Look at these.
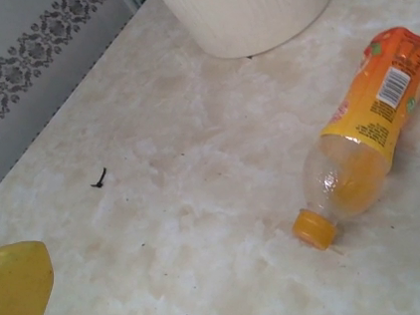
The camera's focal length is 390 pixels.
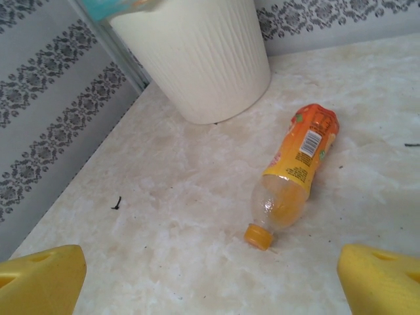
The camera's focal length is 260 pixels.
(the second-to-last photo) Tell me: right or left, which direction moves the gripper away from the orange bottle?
Left.
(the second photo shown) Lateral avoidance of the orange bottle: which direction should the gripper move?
Left.
